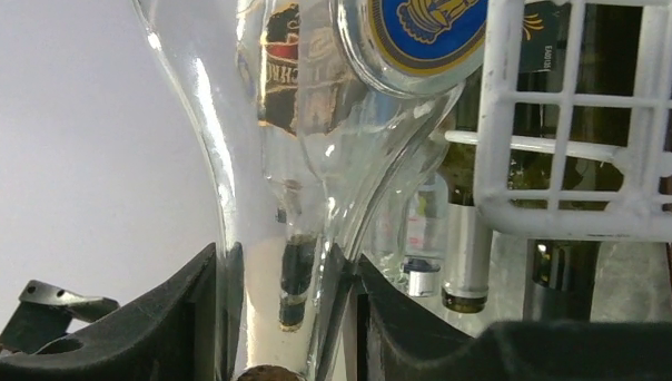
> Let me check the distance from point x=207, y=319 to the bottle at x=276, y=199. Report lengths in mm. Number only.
32
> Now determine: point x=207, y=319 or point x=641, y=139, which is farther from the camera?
point x=207, y=319
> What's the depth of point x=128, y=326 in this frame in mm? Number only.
81
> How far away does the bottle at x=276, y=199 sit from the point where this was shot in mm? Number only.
114
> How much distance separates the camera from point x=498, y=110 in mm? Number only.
66
